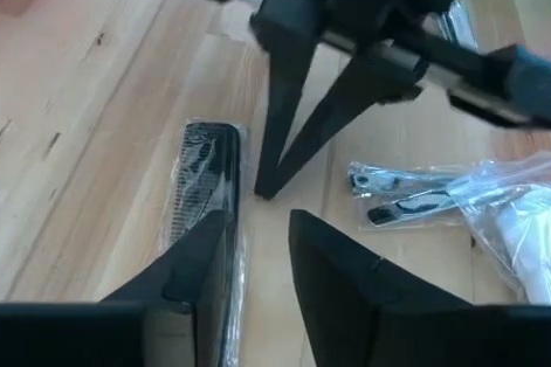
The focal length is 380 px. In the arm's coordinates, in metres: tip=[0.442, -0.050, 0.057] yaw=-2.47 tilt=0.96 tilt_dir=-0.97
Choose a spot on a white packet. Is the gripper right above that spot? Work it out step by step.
White packet: pixel (543, 233)
Going straight down, the gripper lands at: (237, 291)
Error right in the image ≈ 0.137 m
Error up in the image ≈ 0.023 m
Image right, in the arm's axes = (cos(yaw), sin(yaw)) = (cos(-2.47), sin(-2.47)) = (-0.783, -0.622)
Image up, in the arm's axes = (-sin(yaw), cos(yaw)) = (0.622, -0.783)
Move = error right × image right + error up × image up = 0.137 × (-0.783, -0.622) + 0.023 × (0.622, -0.783) = (-0.093, -0.103) m
Target = tip + move = (0.442, -0.050) + (-0.093, -0.103) = (0.349, -0.153) m
Length of the move = √((-0.093)² + (-0.103)²) = 0.139 m
Lined up (within 0.02 m)? 0.139 ≥ 0.02, so no
